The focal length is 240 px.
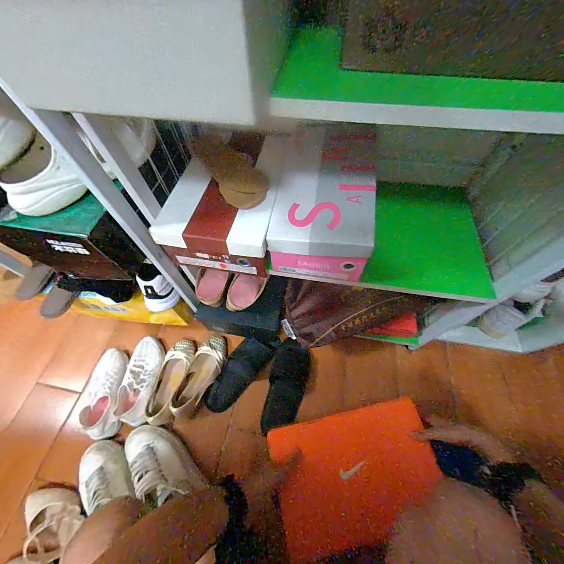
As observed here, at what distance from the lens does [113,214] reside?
37.1cm

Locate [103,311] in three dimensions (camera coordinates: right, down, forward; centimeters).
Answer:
(-48.5, 8.1, 65.8)

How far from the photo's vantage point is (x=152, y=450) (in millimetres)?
574

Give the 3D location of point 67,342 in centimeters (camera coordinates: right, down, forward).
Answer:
(-69.2, 19.5, 78.3)

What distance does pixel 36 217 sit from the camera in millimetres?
386

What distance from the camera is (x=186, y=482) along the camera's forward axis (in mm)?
537

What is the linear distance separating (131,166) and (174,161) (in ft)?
0.364

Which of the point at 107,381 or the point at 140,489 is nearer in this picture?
the point at 140,489

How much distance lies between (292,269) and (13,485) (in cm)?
95.5

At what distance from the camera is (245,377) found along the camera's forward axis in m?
0.714

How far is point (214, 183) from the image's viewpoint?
44.8 centimetres

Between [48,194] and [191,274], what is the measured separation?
268 mm

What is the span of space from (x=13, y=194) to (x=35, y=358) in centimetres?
67.7

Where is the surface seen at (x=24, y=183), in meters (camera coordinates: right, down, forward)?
(-0.375, -0.143, 0.353)

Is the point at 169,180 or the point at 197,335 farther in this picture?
the point at 197,335

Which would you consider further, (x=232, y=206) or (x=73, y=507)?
(x=73, y=507)

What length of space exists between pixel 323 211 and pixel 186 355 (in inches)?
23.04

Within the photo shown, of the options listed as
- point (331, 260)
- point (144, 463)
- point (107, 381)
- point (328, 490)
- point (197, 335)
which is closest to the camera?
point (331, 260)

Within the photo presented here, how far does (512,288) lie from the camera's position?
48.8 cm

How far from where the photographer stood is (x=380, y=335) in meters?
0.687

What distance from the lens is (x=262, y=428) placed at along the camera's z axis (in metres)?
0.669

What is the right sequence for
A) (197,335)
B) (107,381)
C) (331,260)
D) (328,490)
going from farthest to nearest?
1. (197,335)
2. (107,381)
3. (328,490)
4. (331,260)

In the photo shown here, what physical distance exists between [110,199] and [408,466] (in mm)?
744
